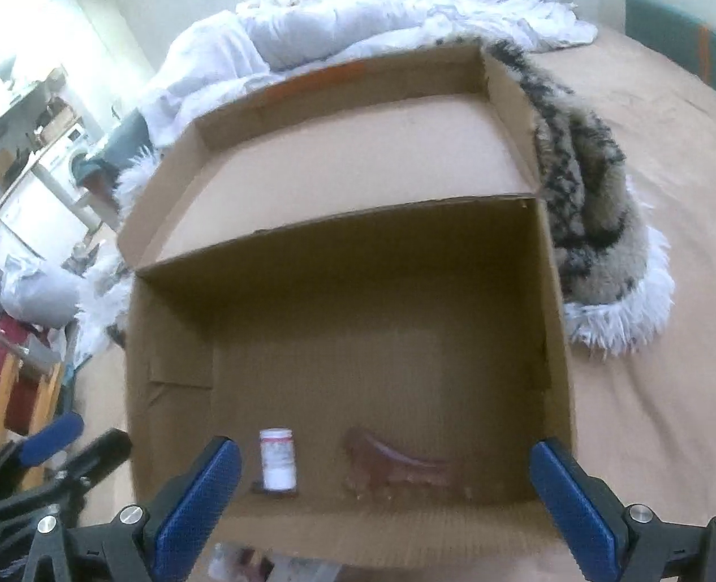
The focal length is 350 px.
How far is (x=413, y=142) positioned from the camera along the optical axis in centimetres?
22.0

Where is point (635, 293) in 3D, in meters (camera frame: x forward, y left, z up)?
(0.213, -0.219, 0.007)

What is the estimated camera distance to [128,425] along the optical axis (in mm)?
198

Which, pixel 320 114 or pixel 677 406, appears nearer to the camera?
pixel 677 406

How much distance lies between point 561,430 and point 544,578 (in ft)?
0.43

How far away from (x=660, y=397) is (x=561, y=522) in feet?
0.75

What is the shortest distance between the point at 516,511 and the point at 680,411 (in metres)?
0.17

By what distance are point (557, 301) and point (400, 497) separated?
0.18 metres

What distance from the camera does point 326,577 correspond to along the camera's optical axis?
0.19 meters

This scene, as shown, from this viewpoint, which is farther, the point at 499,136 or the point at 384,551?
the point at 499,136

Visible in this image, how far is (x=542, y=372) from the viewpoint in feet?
0.60

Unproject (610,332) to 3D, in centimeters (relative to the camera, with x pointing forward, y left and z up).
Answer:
(21.9, -19.7, -2.6)

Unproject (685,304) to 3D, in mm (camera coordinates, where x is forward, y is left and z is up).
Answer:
(223, -312, 3)

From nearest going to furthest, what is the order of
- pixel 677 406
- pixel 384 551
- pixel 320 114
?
pixel 384 551
pixel 677 406
pixel 320 114

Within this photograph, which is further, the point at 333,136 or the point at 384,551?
the point at 333,136

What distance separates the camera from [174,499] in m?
0.07

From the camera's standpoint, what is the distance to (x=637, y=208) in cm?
24.6

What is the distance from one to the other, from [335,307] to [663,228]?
0.37 metres

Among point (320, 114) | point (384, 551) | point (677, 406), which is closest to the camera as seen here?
point (384, 551)

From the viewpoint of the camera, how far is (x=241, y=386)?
0.29 metres

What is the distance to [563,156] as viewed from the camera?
23.8 cm

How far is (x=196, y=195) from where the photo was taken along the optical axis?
0.27 metres

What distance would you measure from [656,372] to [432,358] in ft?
0.65
